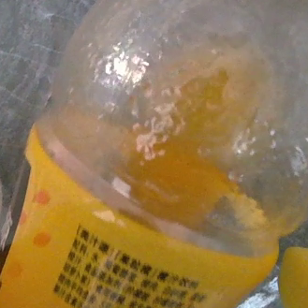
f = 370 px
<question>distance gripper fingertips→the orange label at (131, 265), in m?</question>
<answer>0.030 m</answer>
